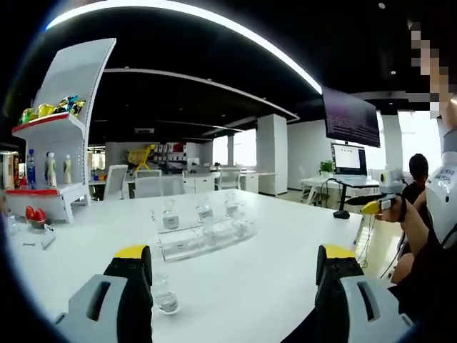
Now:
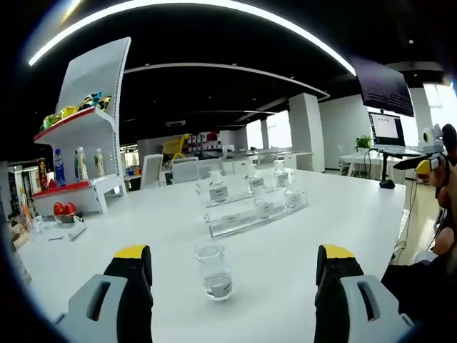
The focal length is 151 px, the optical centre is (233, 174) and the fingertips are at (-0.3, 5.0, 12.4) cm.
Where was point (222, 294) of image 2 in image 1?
[170, 309]
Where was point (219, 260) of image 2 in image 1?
[165, 284]
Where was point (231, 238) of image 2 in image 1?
[181, 262]
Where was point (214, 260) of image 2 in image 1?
[161, 284]
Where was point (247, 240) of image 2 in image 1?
[194, 265]
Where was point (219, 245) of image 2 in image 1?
[164, 273]
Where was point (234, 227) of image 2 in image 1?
[184, 252]
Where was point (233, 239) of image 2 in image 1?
[182, 264]
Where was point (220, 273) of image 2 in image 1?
[167, 293]
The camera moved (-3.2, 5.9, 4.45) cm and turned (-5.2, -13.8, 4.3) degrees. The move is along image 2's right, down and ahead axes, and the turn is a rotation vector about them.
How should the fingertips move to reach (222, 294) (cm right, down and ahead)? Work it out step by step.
In image 1: (170, 309)
Lens distortion: too large to triangulate
Estimated depth ≈ 16.1 cm
Right of the camera ≈ -1.5 cm
Down from the camera ≈ 16.6 cm
From the fingertips = (right, down, depth) − fingertips = (-1.5, 16.6, 16.1) − (-0.3, 5.0, 12.4) = (-1.2, 11.6, 3.7) cm
Between the fingers? no
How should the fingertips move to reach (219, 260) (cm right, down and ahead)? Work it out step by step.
In image 1: (165, 284)
Lens distortion: too large to triangulate
Estimated depth ≈ 16.4 cm
Right of the camera ≈ -1.7 cm
Down from the camera ≈ 10.6 cm
From the fingertips = (right, down, depth) − fingertips = (-1.7, 10.6, 16.4) − (-0.3, 5.0, 12.4) = (-1.4, 5.6, 4.0) cm
Between the fingers? no
